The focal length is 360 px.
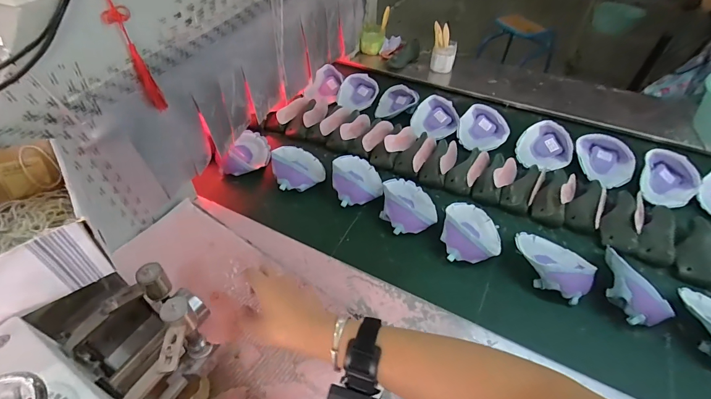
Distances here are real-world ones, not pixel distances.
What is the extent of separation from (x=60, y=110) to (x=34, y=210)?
197 millimetres

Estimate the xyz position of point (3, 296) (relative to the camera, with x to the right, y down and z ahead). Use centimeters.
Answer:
(-34.0, 9.3, 33.4)

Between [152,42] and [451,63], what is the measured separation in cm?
98.5

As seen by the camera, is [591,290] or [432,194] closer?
[591,290]

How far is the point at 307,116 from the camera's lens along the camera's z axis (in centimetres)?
103.4

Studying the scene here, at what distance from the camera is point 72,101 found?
0.53 meters

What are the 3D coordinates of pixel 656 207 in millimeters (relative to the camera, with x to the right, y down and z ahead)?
(762, 20, 930)

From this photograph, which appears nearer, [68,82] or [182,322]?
[182,322]

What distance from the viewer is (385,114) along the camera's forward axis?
115.1cm

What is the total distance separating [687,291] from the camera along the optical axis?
75.0 cm

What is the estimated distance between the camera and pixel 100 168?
0.61 meters

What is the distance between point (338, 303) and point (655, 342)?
0.59 meters

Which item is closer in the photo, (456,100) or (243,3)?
(243,3)

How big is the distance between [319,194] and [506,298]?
47.8cm

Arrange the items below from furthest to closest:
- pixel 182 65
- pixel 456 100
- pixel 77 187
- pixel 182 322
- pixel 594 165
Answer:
pixel 456 100, pixel 594 165, pixel 182 65, pixel 77 187, pixel 182 322

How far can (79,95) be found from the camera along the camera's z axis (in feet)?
1.76

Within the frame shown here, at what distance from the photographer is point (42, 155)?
0.44m

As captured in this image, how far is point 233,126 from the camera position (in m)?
0.89

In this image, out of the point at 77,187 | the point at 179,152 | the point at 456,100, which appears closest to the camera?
the point at 77,187

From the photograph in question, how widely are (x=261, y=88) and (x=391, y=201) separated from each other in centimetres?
47.3

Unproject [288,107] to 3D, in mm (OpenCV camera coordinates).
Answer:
(-207, -285, 1085)

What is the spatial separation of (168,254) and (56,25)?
0.42m

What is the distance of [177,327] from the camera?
1.301 ft
